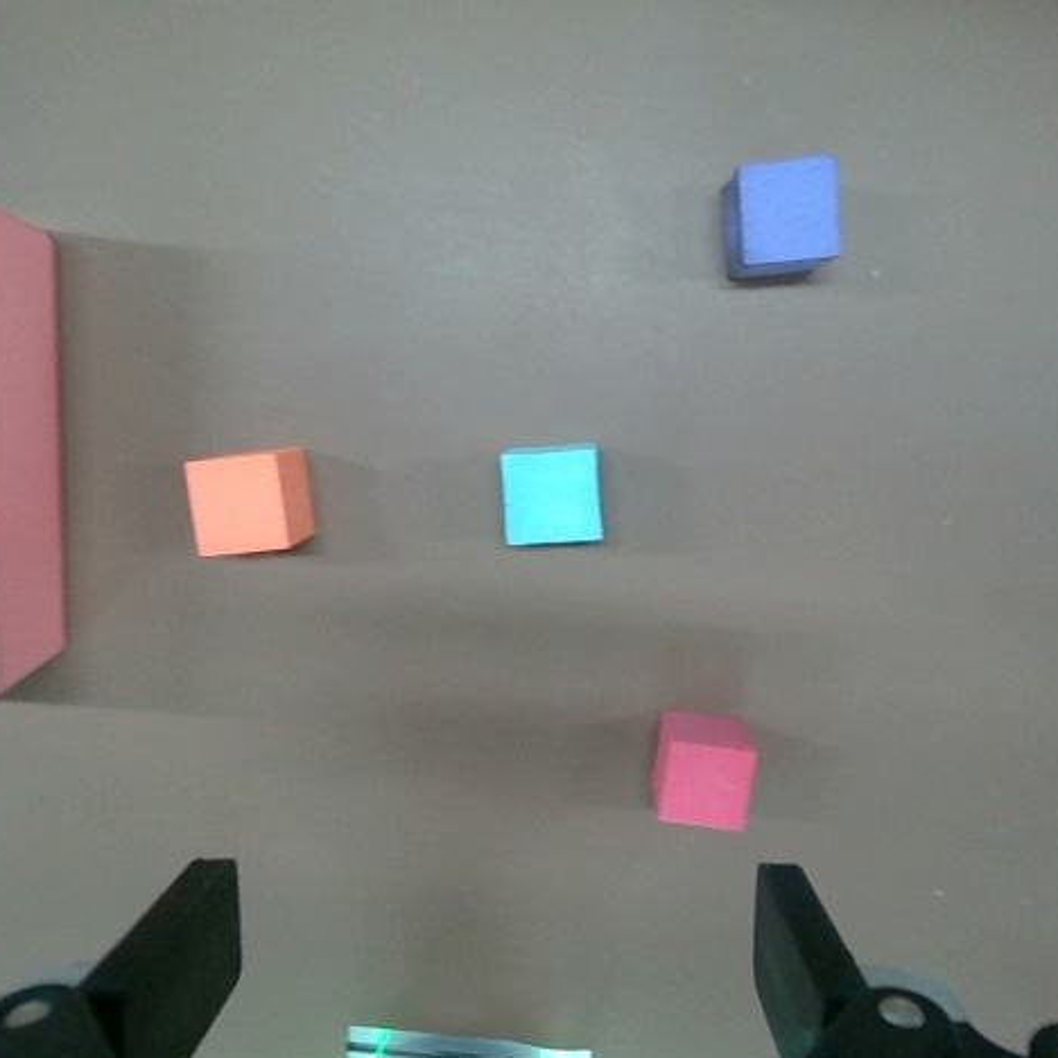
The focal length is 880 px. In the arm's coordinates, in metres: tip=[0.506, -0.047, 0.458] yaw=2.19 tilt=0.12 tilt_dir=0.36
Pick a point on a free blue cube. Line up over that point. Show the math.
Free blue cube: pixel (552, 484)
Spot straight below the gripper: (559, 519)
Gap right in the image ≈ -0.005 m
Gap up in the image ≈ 0.023 m
Image right, in the arm's axes = (cos(yaw), sin(yaw)) = (cos(2.19), sin(2.19)) = (-0.580, 0.814)
Image up, in the arm's axes = (-sin(yaw), cos(yaw)) = (-0.814, -0.580)
Move = gap right × image right + gap up × image up = -0.005 × (-0.580, 0.814) + 0.023 × (-0.814, -0.580) = (-0.016, -0.017) m
New position = tip + move = (0.506, -0.047) + (-0.016, -0.017) = (0.490, -0.064) m
Length of the move = √((-0.016)² + (-0.017)²) = 0.023 m
Lined up to begin with (within 0.02 m)? 0.023 ≥ 0.02, so no
